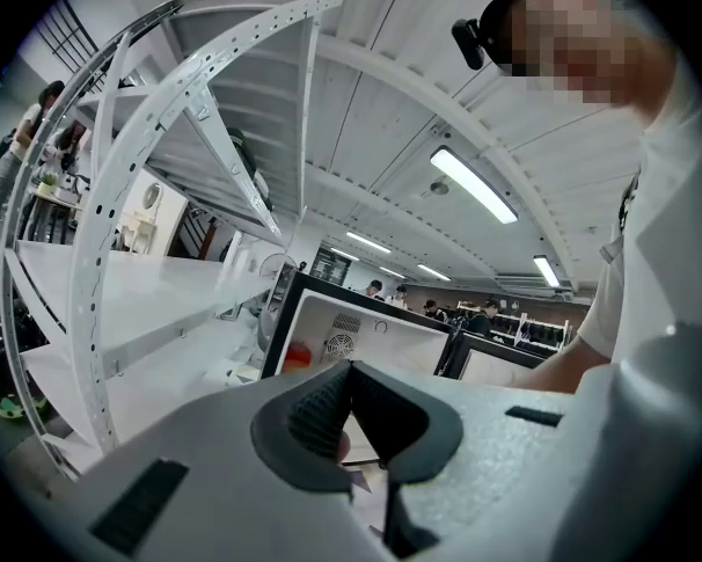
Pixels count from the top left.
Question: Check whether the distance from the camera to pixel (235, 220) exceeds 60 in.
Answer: No.

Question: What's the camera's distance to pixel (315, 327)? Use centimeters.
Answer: 50.2 cm.

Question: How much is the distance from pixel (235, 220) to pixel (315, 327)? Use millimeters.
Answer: 1111 mm.

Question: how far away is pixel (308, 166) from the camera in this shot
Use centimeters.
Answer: 247.9 cm.

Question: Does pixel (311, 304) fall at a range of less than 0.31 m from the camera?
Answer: No.

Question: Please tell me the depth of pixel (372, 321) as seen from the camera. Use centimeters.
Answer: 57.2 cm.

